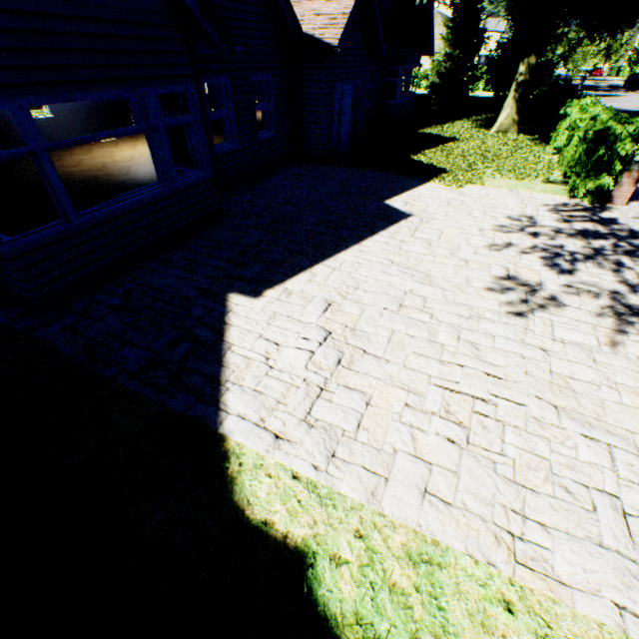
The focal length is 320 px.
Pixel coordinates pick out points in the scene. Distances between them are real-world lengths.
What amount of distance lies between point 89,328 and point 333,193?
22.7 ft

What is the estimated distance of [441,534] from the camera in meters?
2.60

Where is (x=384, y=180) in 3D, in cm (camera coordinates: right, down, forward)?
(206, -438, 1005)

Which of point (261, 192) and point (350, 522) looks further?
point (261, 192)

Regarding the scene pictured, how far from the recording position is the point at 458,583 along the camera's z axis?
2.36 meters

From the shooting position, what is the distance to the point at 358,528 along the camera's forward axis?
2627 mm

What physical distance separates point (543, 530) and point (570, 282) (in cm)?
454

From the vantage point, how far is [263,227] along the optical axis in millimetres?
7227

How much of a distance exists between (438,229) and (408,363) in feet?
14.4

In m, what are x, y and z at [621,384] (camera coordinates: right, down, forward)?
(3.60, 0.78, 3.81)

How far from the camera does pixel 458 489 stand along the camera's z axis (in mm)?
2869

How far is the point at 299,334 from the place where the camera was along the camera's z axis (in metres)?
4.45

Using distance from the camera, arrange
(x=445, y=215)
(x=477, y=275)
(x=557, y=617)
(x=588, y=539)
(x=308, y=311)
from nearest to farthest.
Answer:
1. (x=557, y=617)
2. (x=588, y=539)
3. (x=308, y=311)
4. (x=477, y=275)
5. (x=445, y=215)

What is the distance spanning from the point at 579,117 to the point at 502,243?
6.78 metres

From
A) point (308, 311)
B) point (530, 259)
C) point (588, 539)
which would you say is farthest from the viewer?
point (530, 259)

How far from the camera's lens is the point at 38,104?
4.09 meters

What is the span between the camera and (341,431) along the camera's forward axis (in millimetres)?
3303

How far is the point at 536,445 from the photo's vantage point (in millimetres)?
3201

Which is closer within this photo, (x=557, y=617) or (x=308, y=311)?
(x=557, y=617)

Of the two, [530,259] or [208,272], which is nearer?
[208,272]

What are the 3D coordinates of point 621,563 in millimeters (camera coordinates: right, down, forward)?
(2325, 1879, 2459)

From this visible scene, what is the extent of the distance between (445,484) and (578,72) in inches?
1743

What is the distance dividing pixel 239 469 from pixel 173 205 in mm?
5452
